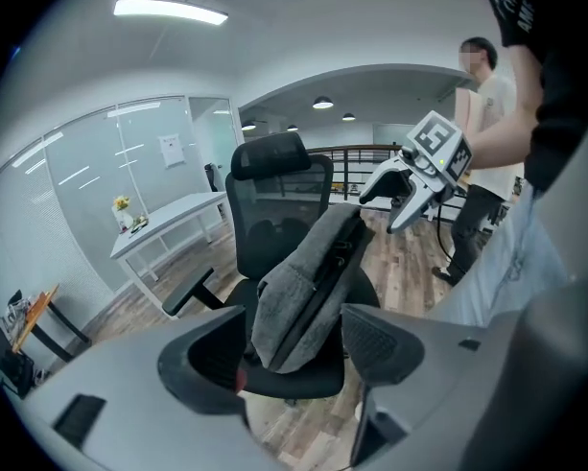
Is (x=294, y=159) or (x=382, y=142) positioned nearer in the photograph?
(x=294, y=159)

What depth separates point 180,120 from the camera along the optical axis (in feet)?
5.145

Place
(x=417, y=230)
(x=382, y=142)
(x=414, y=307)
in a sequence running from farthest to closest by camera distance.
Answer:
(x=382, y=142) > (x=417, y=230) > (x=414, y=307)

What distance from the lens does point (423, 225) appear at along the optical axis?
60.42 inches

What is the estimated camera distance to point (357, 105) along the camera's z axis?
3732 millimetres

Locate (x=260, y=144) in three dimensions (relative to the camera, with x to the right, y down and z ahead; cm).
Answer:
(-14.5, -39.4, 55.5)

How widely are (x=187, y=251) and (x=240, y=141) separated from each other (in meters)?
2.376

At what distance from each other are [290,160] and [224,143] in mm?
3055

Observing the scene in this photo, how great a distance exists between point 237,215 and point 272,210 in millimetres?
186

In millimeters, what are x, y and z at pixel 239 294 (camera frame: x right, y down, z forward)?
(-259, 283, 636)

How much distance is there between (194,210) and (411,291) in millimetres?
1797

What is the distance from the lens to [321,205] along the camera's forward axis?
61.3 cm

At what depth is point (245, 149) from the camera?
1.854ft

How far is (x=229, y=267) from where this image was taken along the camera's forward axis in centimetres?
152.6

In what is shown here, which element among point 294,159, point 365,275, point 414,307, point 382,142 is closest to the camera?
point 365,275

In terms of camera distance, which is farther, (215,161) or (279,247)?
(215,161)

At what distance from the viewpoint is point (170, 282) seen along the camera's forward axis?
55.19 inches

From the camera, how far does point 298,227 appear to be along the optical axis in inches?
24.96

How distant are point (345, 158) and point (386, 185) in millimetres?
2189

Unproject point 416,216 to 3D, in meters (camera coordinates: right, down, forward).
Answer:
(0.185, -0.029, 0.178)

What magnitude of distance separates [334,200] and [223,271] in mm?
2071

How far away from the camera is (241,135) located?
2575mm
